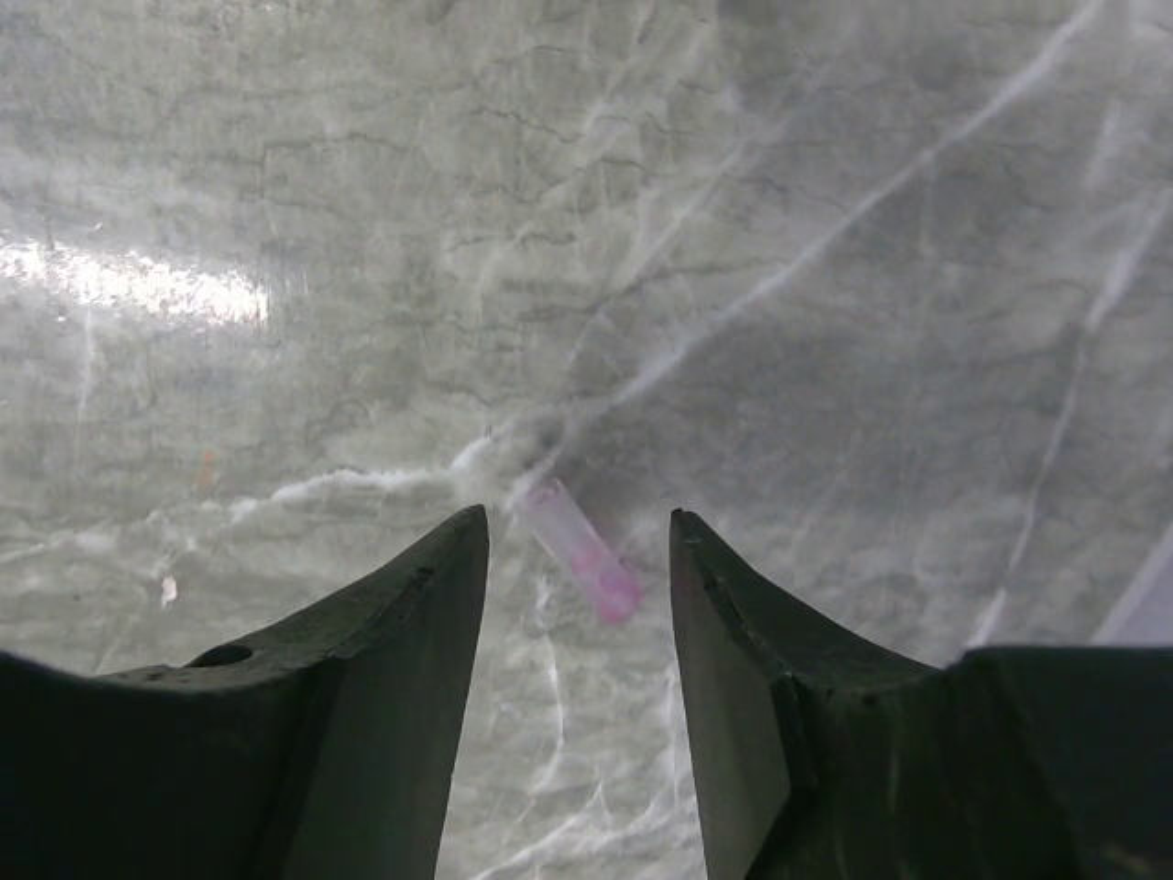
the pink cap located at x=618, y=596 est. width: 1.3 cm.
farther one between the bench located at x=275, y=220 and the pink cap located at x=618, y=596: The pink cap.
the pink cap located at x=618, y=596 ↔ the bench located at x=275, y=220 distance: 11.9 cm.
